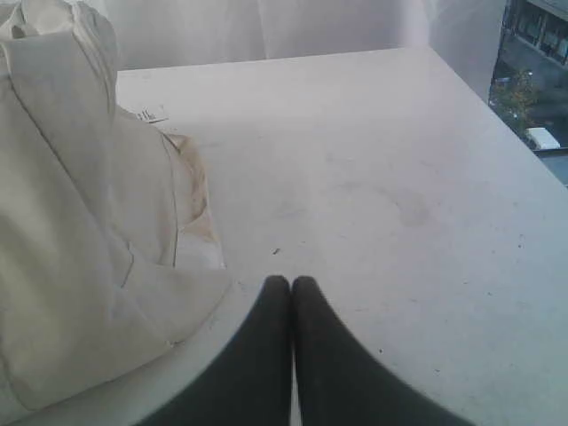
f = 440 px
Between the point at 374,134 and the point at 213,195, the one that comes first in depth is the point at 213,195.
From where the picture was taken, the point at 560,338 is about 28 centimetres away.
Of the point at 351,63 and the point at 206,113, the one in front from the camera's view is the point at 206,113.
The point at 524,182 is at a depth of 41 centimetres.
